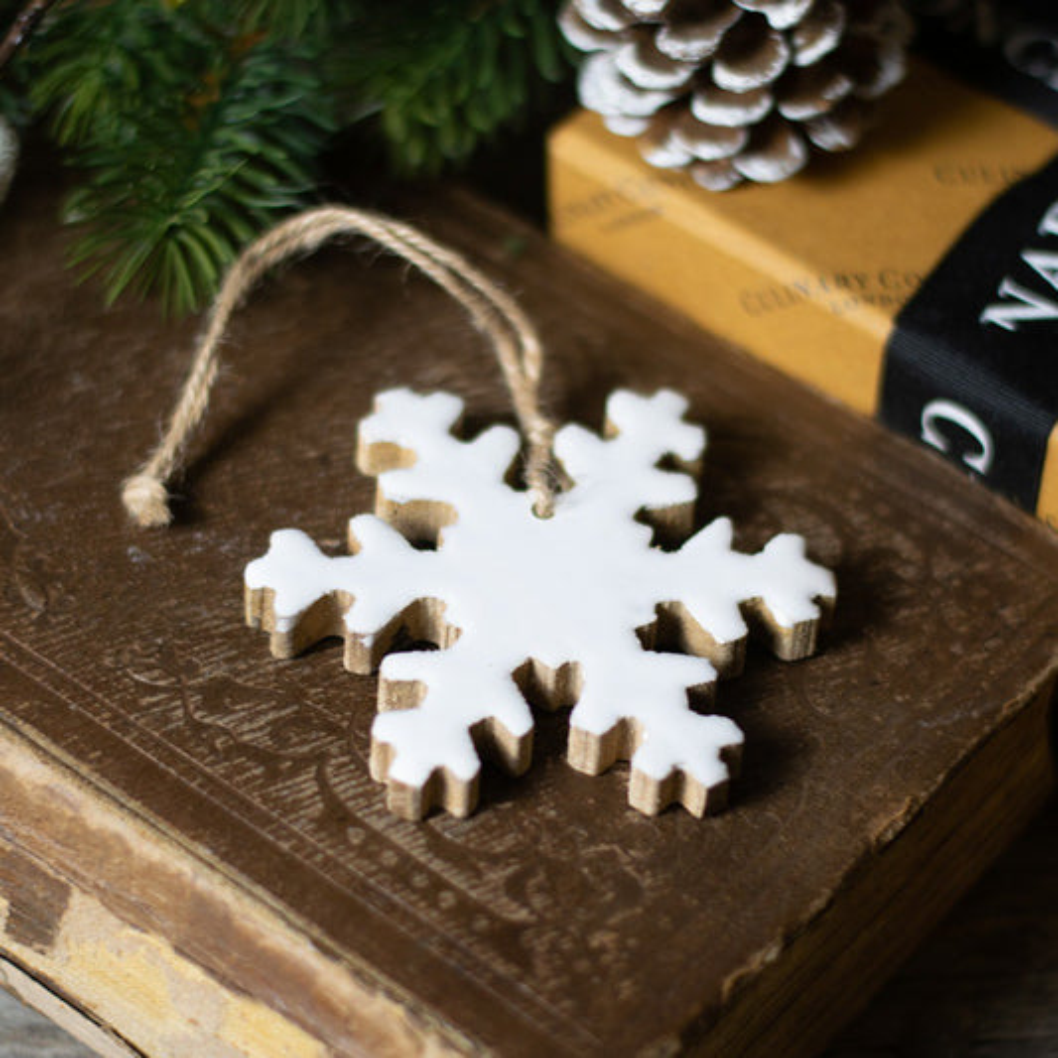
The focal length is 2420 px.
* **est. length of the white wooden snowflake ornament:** 9.6cm.
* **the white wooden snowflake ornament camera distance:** 40.5cm.
